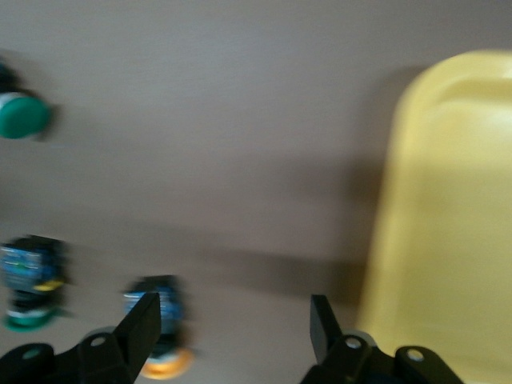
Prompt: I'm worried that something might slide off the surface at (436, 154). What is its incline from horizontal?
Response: 1 deg.

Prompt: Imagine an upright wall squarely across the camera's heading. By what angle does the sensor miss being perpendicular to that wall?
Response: 16 deg.

